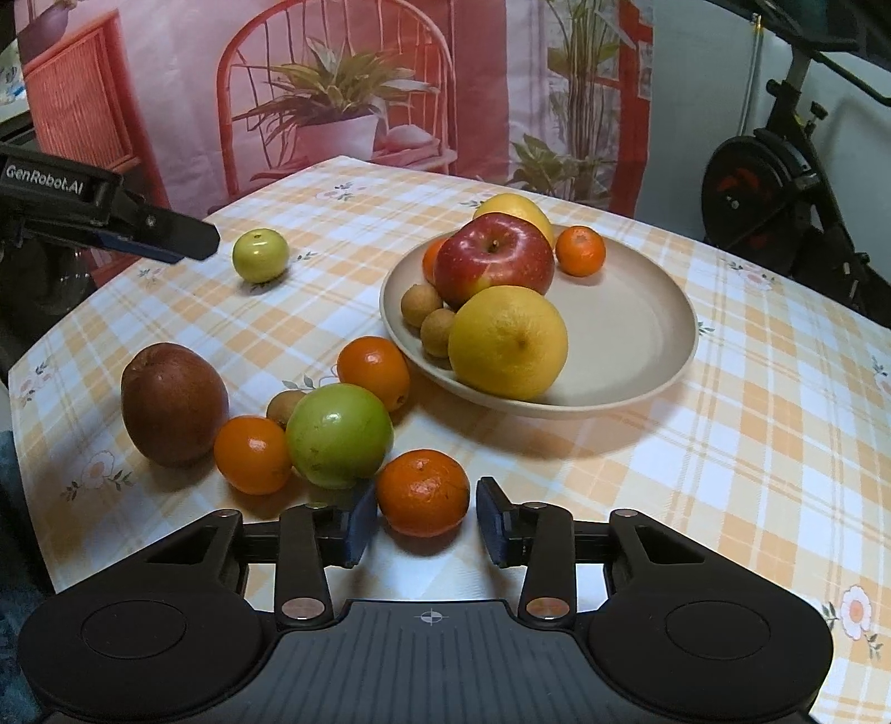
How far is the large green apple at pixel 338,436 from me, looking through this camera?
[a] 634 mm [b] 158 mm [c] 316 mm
[b]
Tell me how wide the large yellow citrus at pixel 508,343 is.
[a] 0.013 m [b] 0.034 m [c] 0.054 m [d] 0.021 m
[c]
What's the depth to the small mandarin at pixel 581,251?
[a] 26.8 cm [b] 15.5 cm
[a]
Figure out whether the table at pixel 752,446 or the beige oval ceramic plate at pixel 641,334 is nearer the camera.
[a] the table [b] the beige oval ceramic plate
[a]
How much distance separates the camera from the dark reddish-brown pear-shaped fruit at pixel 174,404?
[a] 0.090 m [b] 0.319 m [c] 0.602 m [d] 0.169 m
[d]
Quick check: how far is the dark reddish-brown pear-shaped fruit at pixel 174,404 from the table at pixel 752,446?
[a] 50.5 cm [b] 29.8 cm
[b]
